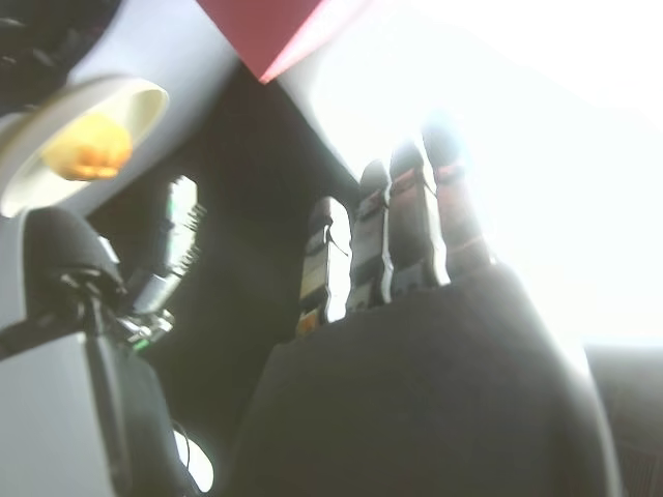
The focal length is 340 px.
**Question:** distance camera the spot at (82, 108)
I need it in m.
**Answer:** about 0.242 m

